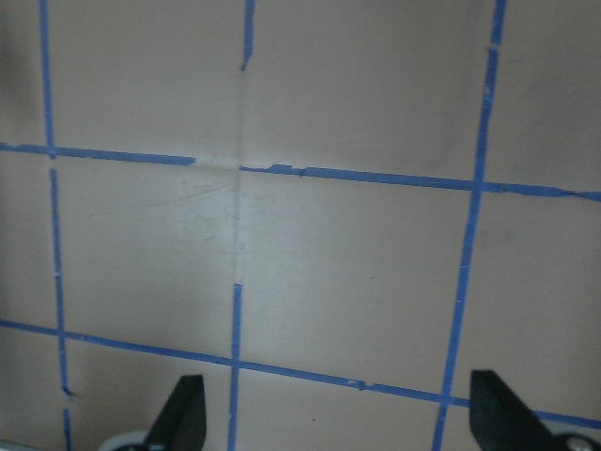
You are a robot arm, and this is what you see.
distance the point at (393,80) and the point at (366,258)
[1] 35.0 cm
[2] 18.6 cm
[2]
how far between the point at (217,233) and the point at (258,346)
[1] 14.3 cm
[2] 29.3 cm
[1]
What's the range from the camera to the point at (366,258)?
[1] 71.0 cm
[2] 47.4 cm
[2]
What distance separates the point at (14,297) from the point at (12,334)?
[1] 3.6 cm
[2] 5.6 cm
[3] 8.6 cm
[2]
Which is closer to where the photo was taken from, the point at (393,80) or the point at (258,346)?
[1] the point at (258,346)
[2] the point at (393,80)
[2]
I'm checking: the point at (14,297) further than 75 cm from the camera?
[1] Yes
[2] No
[2]
